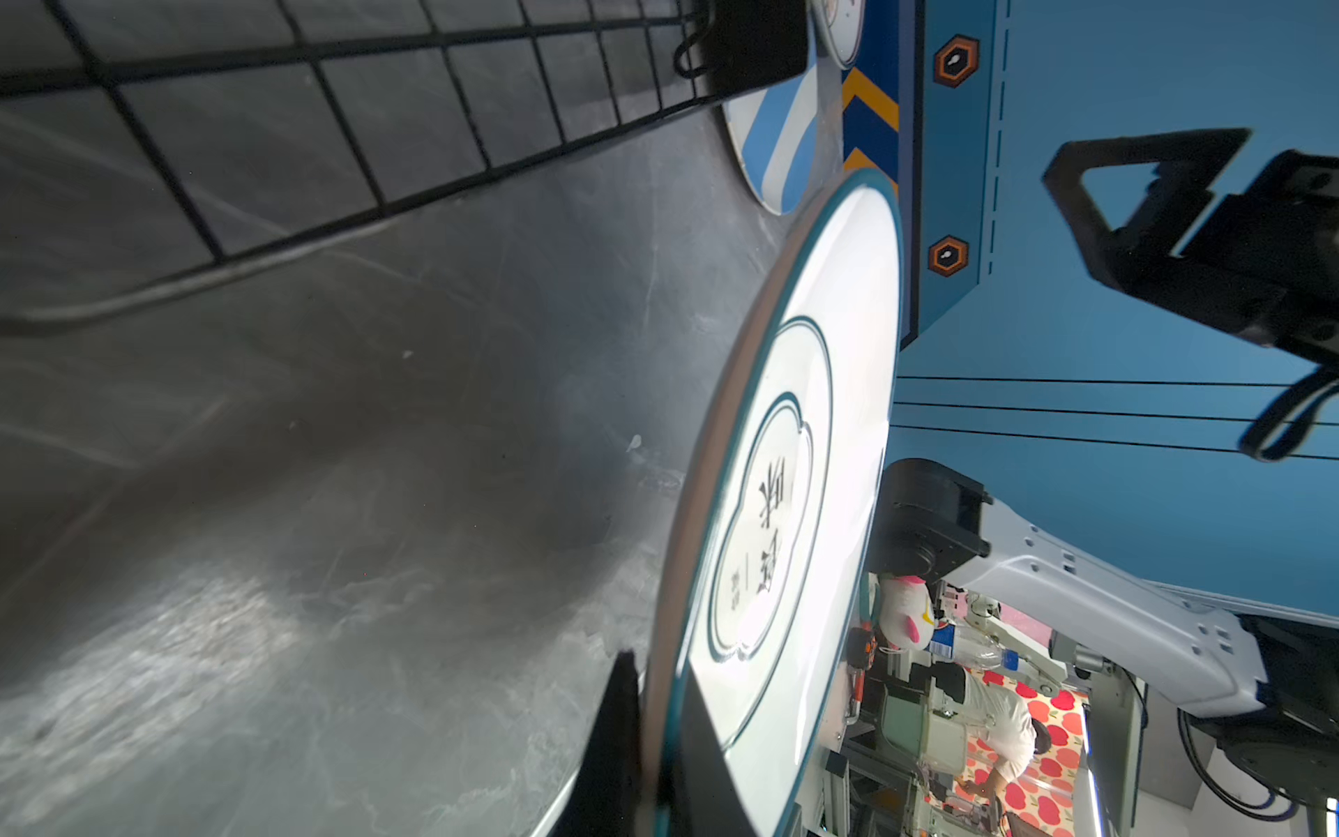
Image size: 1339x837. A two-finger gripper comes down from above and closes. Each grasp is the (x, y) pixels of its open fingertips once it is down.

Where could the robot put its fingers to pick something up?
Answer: [[615, 86], [631, 172]]

